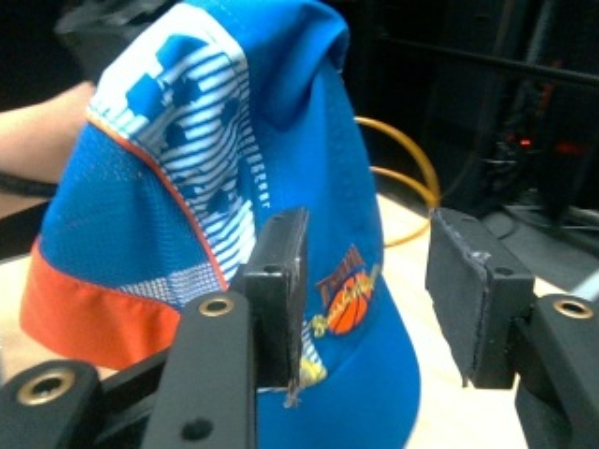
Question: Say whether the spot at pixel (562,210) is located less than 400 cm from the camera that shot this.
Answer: yes

